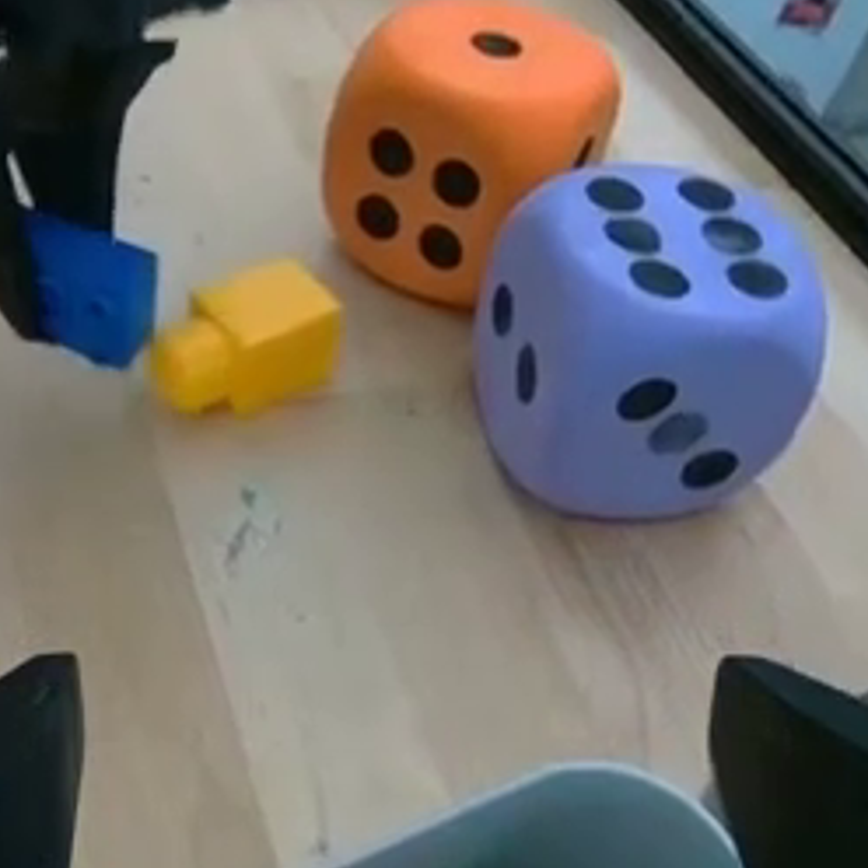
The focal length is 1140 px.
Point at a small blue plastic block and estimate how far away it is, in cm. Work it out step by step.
Position in the image: (99, 274)
Edge pixels: (66, 345), (102, 232)
Size in the image = √((102 − 66)² + (345 − 232)²) = 119 px
Physical size ≈ 3.6 cm
Depth = focal length × physical size / size in the image = 1140 × 3.6 / 119 = 34.5 cm
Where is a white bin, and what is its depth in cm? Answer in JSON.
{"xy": [589, 848], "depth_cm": 21.2}
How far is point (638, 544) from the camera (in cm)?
34.0
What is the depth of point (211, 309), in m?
0.345
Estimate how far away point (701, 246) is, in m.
0.307
